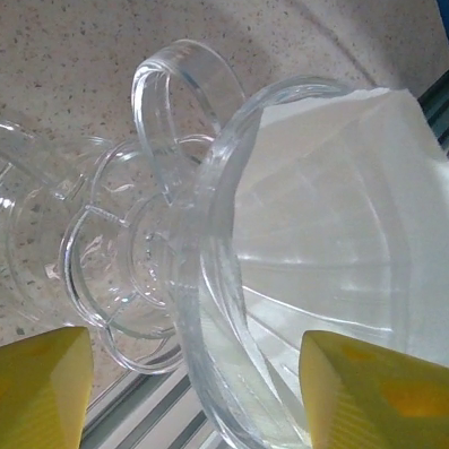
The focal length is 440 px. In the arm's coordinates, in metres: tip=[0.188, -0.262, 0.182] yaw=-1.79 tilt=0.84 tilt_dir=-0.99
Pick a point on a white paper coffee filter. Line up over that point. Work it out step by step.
White paper coffee filter: at (347, 238)
Going straight down, the gripper lands at: (194, 352)
Offset right in the picture ≈ 0.074 m
Offset up in the picture ≈ 0.024 m
Picture right, in the arm's axes = (cos(yaw), sin(yaw)) = (cos(-1.79), sin(-1.79)) = (-0.217, -0.976)
Picture up, in the arm's axes = (-sin(yaw), cos(yaw)) = (0.976, -0.217)
Move = offset right × picture right + offset up × picture up = 0.074 × (-0.217, -0.976) + 0.024 × (0.976, -0.217) = (0.007, -0.077) m
Goal = tip + move = (0.188, -0.262) + (0.007, -0.077) = (0.195, -0.339) m
Distance to move = √(0.007² + (-0.077)²) = 0.077 m
Lined up to begin with (within 0.02 m)? 0.077 ≥ 0.02, so no
